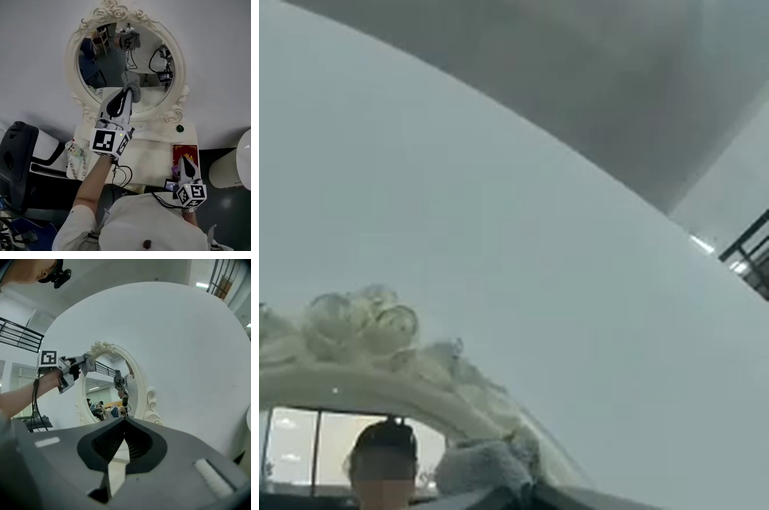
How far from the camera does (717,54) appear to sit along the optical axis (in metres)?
3.80

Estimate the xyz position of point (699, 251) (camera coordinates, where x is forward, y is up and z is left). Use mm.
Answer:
(1273, 31, -716)

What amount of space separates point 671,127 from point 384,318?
4.88 meters

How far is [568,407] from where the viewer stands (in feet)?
1.15

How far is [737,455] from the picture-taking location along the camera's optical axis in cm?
44.7

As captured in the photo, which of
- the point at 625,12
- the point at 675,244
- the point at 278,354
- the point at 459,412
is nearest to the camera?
the point at 278,354

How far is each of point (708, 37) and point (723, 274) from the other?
4.00 metres

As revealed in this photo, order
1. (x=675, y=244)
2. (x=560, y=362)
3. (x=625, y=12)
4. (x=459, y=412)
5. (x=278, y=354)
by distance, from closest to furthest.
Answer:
(x=278, y=354), (x=459, y=412), (x=560, y=362), (x=675, y=244), (x=625, y=12)

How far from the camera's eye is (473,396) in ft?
0.98

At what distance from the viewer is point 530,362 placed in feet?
1.24

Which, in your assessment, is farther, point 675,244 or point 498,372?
point 675,244

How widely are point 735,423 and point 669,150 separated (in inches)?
180.94

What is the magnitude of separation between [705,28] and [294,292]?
5.05m

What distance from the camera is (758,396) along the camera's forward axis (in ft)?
2.14

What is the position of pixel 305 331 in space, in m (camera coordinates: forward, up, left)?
(0.259, -0.059, 0.174)

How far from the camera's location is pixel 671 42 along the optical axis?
381.2cm

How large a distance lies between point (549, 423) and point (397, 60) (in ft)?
4.16

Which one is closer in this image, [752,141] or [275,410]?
[275,410]

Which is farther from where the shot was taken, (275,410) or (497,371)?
(497,371)

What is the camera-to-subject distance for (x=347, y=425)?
0.27 metres

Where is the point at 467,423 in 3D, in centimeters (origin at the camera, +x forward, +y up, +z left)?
(28.8, -15.2, 4.3)

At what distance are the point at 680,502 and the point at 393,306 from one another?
15.49 inches

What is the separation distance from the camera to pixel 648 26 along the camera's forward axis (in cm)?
371.0
